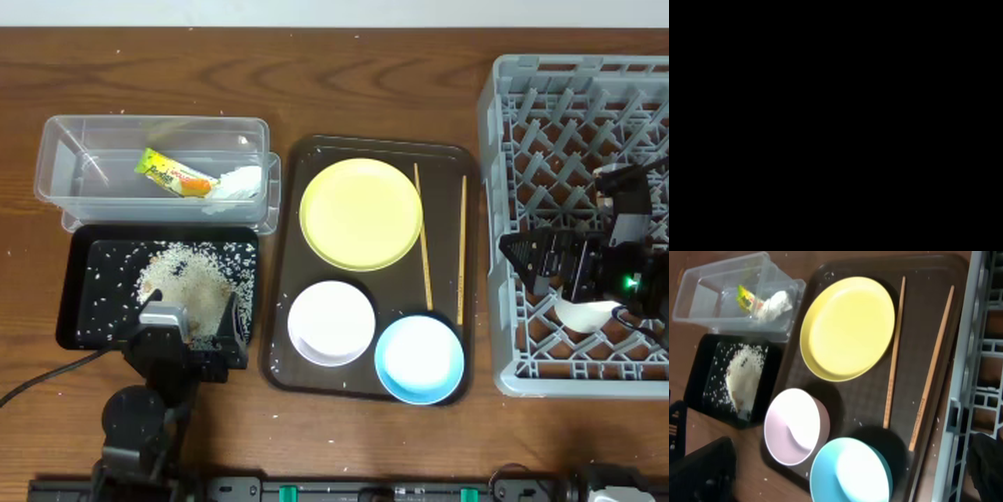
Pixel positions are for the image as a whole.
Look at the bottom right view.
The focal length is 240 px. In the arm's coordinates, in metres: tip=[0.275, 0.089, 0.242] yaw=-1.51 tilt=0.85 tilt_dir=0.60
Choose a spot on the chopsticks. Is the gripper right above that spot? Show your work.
Chopsticks: at (894, 356)
Where the gripper would land: (947, 442)
Error right in the image ≈ -0.062 m
Error up in the image ≈ 0.123 m
Image right, in the arm's axes = (cos(yaw), sin(yaw)) = (cos(-1.51), sin(-1.51)) = (0.061, -0.998)
Image up, in the arm's axes = (-sin(yaw), cos(yaw)) = (0.998, 0.061)
Move = error right * image right + error up * image up = -0.062 * (0.061, -0.998) + 0.123 * (0.998, 0.061) = (0.119, 0.069) m
New position = tip + move = (0.275, 0.089) + (0.119, 0.069) = (0.394, 0.158) m
Distance to move = sqrt(0.119^2 + 0.069^2) = 0.138 m
Lined up (within 0.02 m)? 0.138 >= 0.02, so no
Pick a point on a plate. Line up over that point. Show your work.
Plate: at (847, 326)
Where the gripper would land: (947, 442)
Error right in the image ≈ -0.146 m
Error up in the image ≈ 0.192 m
Image right, in the arm's axes = (cos(yaw), sin(yaw)) = (cos(-1.51), sin(-1.51)) = (0.061, -0.998)
Image up, in the arm's axes = (-sin(yaw), cos(yaw)) = (0.998, 0.061)
Move = error right * image right + error up * image up = -0.146 * (0.061, -0.998) + 0.192 * (0.998, 0.061) = (0.183, 0.157) m
New position = tip + move = (0.275, 0.089) + (0.183, 0.157) = (0.458, 0.246) m
Distance to move = sqrt(0.183^2 + 0.157^2) = 0.241 m
Lined up to begin with (within 0.02 m)? 0.241 >= 0.02, so no
